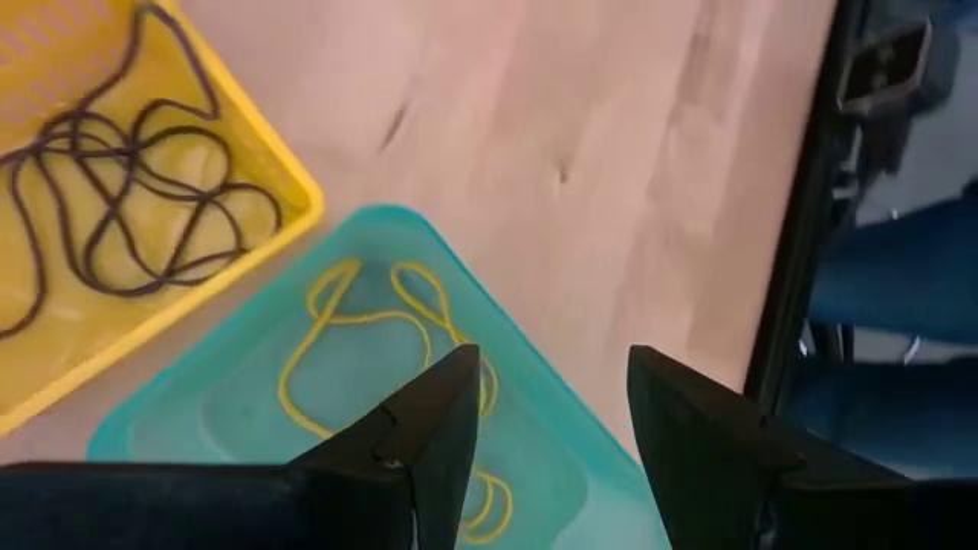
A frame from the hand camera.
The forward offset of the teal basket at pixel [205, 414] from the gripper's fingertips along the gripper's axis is 0.078 m.
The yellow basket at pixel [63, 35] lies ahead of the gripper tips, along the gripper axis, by 0.092 m.
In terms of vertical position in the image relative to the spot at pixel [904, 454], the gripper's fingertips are further up.
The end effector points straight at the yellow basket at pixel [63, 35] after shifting 0.160 m left and 0.077 m up.
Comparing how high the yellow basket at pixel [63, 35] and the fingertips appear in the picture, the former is higher.
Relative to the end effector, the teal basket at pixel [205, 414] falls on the left.
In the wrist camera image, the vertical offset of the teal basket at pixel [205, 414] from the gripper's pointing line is 0.068 m down.
